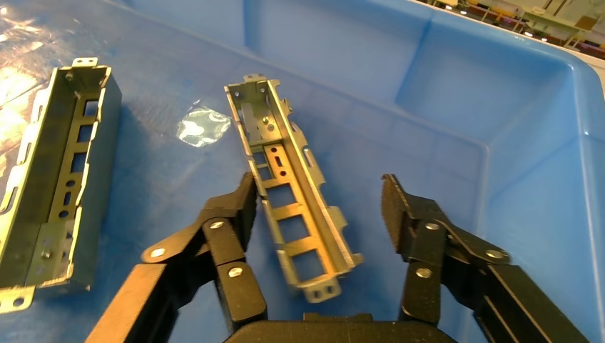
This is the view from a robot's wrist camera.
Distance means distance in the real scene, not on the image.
Now find how far the spot at pixel column 54, row 134 is from the spot at pixel column 466, row 89. Answer in a sentence.
The distance from the spot at pixel column 466, row 89 to the spot at pixel column 54, row 134 is 26.4 centimeters.

Depth estimate for the spot at pixel column 316, row 251, please. Answer in a sentence.
The distance from the camera to the spot at pixel column 316, row 251 is 17.2 centimeters.

How far is the spot at pixel column 85, row 189 from where the picture was taken? Answer in a sentence.
The range from the camera to the spot at pixel column 85, row 189 is 16.0 centimeters.

Depth of the spot at pixel column 553, row 123 from the viewer? Answer in a sentence.
The estimated depth of the spot at pixel column 553, row 123 from the camera is 17.3 centimeters.

The spot at pixel column 57, row 108 — depth? Answer in a sentence.
From the viewpoint of this photo, the spot at pixel column 57, row 108 is 19.1 centimeters away.

